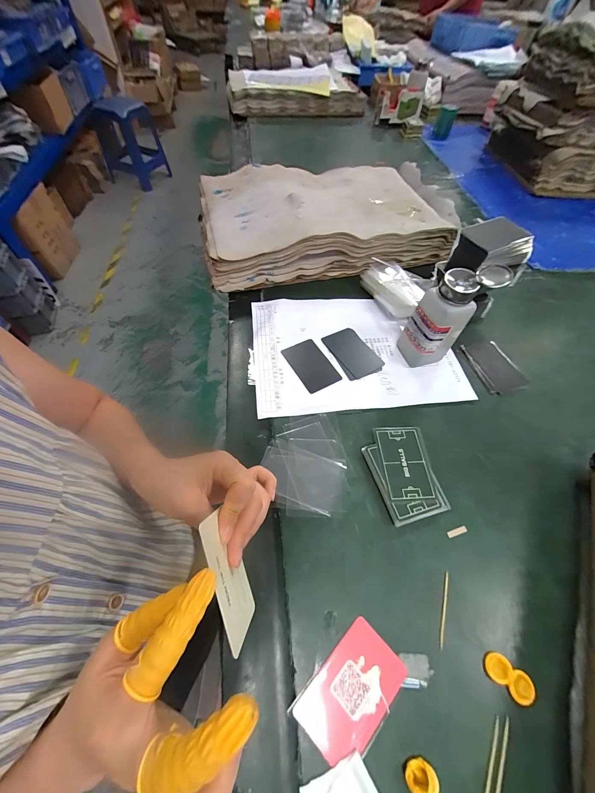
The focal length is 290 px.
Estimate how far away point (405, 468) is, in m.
0.327
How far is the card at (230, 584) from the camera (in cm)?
20.5
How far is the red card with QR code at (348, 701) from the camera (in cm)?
23.7
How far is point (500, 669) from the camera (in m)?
0.242
